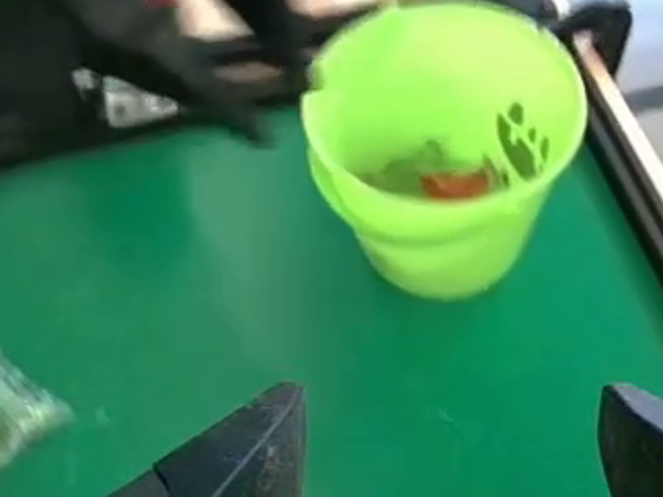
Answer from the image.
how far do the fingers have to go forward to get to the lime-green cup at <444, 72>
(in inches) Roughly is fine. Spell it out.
Thirteen inches.

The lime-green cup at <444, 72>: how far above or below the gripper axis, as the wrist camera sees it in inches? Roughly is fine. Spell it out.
Two inches up.

